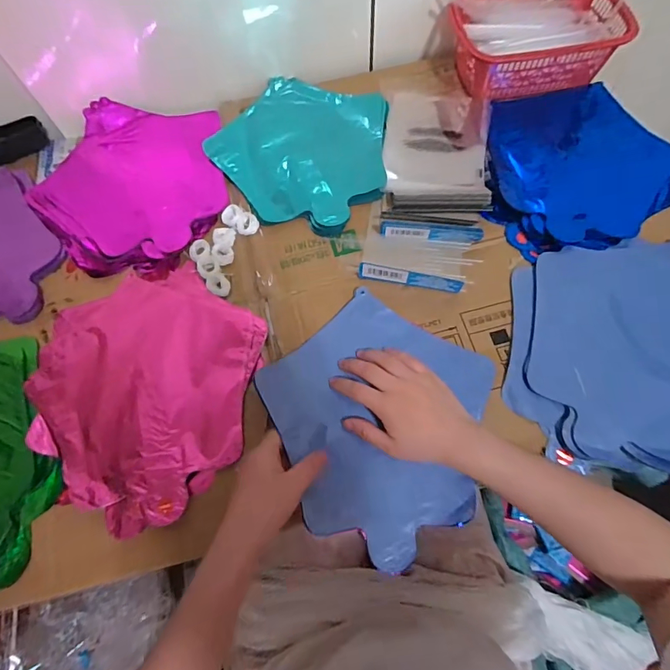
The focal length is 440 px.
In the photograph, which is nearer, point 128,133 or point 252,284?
point 252,284

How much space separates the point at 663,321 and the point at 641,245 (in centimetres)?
9.1

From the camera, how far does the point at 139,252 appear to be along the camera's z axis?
524 millimetres

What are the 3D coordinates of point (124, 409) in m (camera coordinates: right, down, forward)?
(-0.215, 0.076, 0.449)

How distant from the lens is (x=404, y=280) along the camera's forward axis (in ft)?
1.606

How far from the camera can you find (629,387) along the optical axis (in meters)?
0.453

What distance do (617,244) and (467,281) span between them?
177 mm

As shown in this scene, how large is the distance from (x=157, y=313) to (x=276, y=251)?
0.154 meters

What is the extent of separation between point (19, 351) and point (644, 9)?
1.120 metres

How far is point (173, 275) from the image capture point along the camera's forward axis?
0.514 metres

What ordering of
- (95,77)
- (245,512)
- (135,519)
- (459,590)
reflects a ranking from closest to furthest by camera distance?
1. (245,512)
2. (135,519)
3. (459,590)
4. (95,77)

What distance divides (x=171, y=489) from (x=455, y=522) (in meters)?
0.269

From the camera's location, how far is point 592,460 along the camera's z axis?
423 millimetres

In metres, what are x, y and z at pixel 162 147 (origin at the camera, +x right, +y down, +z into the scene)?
(-0.235, -0.256, 0.599)

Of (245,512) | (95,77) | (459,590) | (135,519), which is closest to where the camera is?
(245,512)

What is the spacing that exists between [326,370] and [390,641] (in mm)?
295

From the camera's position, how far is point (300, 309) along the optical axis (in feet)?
1.616

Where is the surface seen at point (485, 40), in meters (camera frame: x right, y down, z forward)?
(0.200, -0.393, 0.586)

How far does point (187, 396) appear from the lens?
0.452 meters

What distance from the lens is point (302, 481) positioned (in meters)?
0.388

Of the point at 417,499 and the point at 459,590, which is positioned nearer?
the point at 417,499

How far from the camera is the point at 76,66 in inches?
21.95

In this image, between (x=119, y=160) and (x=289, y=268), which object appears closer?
(x=289, y=268)
